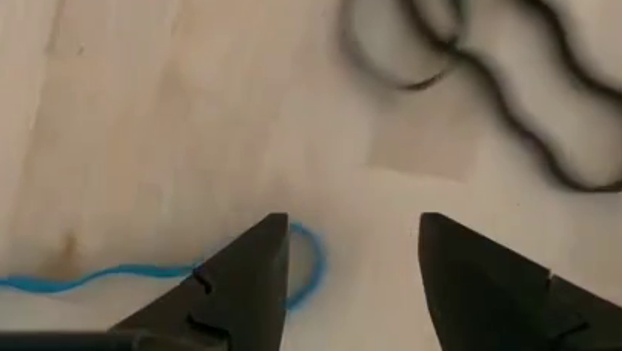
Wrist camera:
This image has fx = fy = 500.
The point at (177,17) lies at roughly 0.20 meters from the camera.
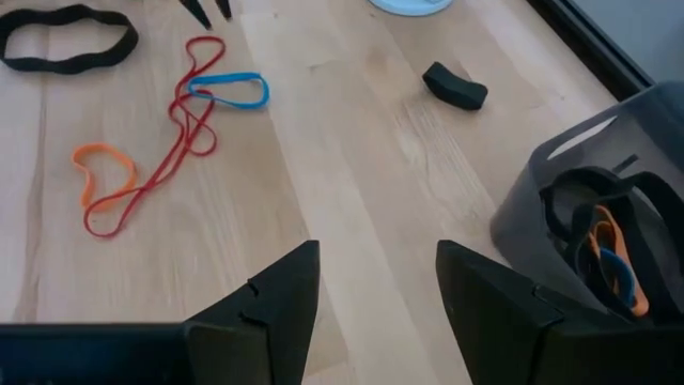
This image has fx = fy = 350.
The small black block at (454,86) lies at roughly 0.29 meters from the camera.
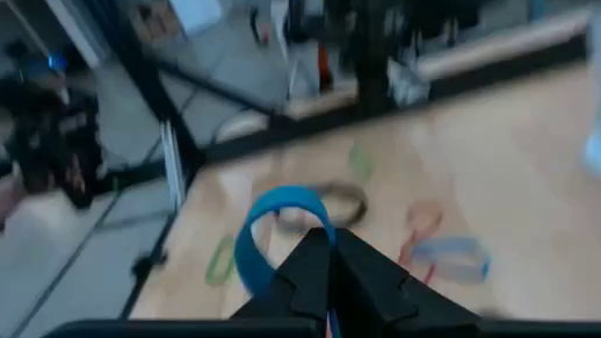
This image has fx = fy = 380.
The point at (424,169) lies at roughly 0.50 meters from the camera.
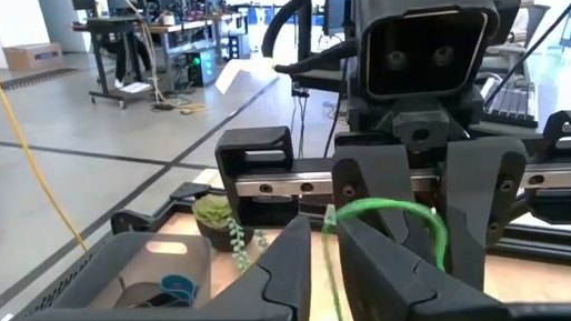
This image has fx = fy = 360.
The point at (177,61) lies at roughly 4.73 meters from the camera.
